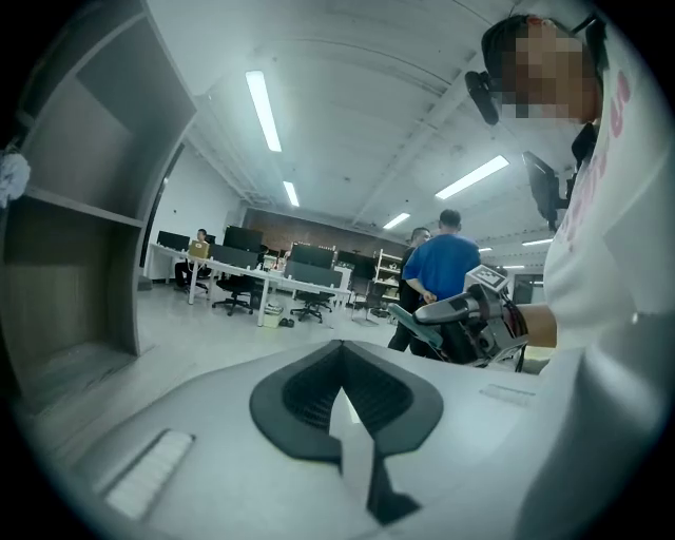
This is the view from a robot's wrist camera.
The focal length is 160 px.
camera range to the point at (249, 230) (metres): 2.19
d(the point at (462, 204), the point at (245, 286)) (metres): 4.43
range the point at (459, 197) to the point at (249, 230) (metres): 3.80
range to the point at (462, 204) (metres): 2.71
depth of the point at (287, 140) (metres): 2.14
the point at (296, 258) camera distance (metres): 2.27
depth reading for the point at (471, 197) (metres): 2.40
